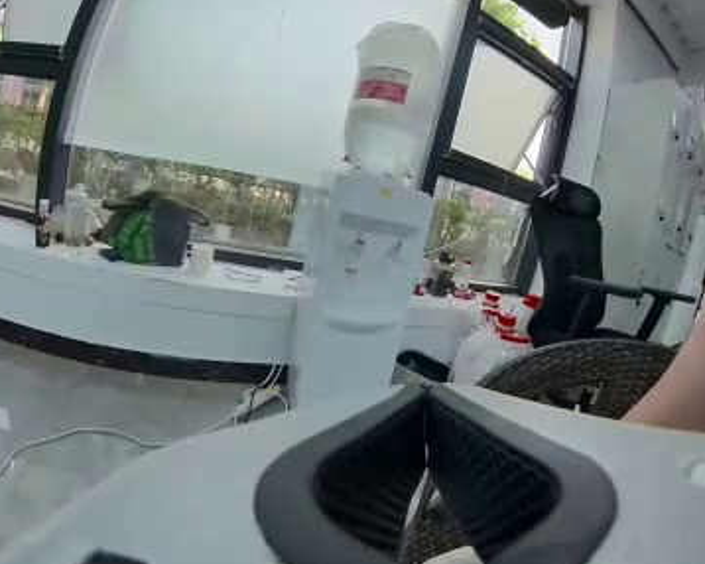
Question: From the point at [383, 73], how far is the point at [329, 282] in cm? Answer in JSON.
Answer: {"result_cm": 62.1}

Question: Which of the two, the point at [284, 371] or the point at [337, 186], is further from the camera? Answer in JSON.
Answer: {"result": "point at [284, 371]"}

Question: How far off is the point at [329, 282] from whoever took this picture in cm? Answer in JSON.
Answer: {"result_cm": 85.6}

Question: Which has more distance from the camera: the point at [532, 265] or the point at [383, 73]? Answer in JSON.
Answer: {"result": "point at [532, 265]"}

